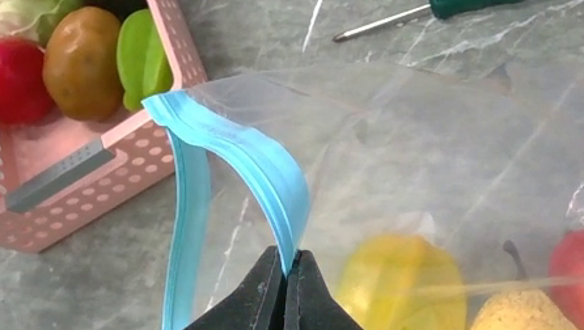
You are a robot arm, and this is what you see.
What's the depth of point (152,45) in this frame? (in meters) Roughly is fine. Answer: 0.43 m
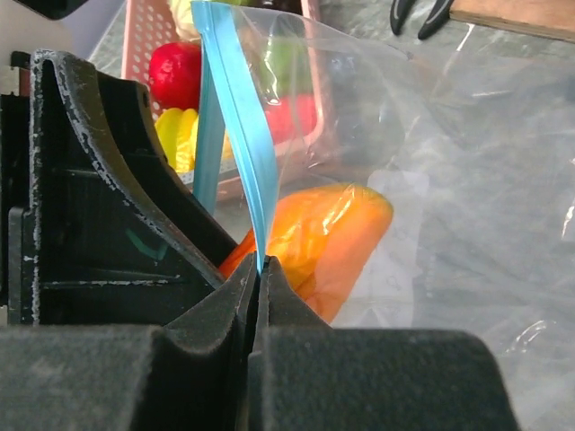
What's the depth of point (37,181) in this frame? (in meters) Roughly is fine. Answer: 0.12 m
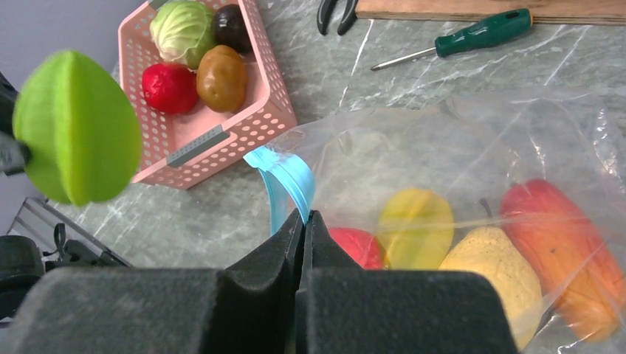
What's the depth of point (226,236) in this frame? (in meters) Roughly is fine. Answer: 0.40 m
